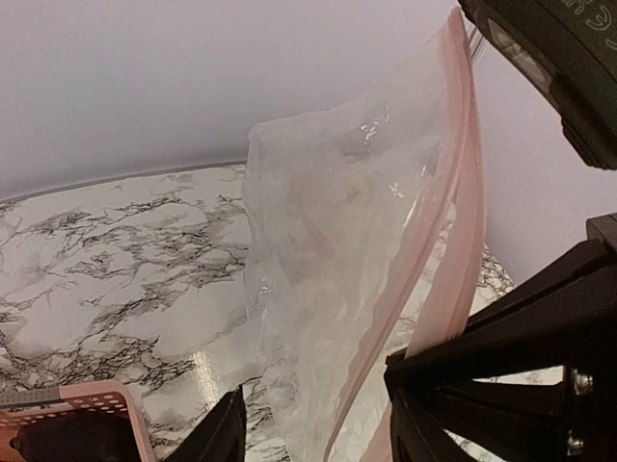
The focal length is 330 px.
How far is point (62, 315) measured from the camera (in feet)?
0.988

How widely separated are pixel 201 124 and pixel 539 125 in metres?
0.598

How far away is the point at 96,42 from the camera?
1.006ft

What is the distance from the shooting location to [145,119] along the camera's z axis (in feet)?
1.414

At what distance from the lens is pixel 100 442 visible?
188 mm

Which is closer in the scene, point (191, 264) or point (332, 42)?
point (191, 264)

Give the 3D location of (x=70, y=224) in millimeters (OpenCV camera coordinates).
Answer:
(-352, -19, 380)

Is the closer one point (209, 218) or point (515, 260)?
point (209, 218)

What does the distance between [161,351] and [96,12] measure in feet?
1.394

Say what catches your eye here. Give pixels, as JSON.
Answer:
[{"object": "pink zipper", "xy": [464, 192]}, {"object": "bag", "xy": [328, 250]}]

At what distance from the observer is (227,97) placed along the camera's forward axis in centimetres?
46.9

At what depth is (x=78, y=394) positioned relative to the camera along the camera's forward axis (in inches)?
7.68

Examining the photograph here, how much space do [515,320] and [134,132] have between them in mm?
528

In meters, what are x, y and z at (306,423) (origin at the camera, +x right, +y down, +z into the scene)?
(-0.009, 0.195, 0.304)

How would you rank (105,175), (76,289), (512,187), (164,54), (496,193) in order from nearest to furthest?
(76,289), (164,54), (105,175), (512,187), (496,193)

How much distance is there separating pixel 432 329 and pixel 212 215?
0.419 m

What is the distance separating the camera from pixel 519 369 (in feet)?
0.201

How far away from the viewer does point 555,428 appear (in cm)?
5.8
